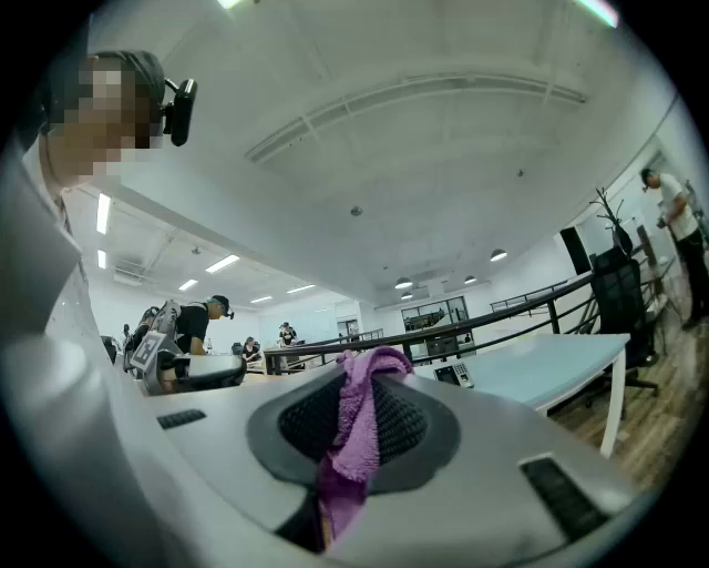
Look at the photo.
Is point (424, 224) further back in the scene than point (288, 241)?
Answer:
yep
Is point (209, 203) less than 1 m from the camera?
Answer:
nope
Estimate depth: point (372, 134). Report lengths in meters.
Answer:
1.98 m
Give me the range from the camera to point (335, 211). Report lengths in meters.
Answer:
3.30 m
